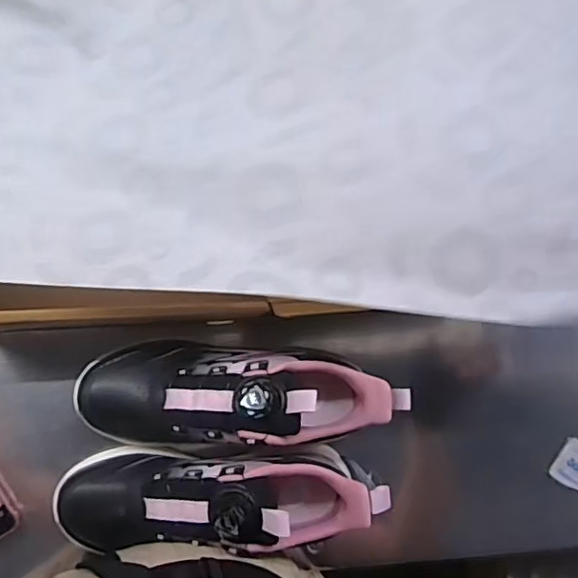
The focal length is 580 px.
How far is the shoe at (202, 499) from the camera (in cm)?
46.6
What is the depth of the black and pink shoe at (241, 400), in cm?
47.0
